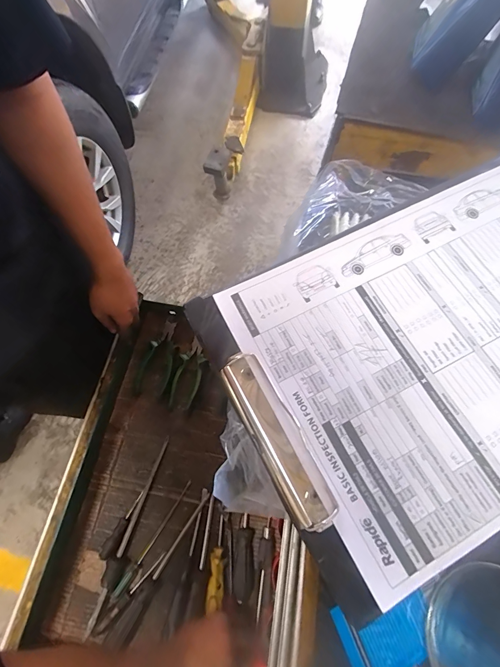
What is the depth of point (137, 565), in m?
0.54
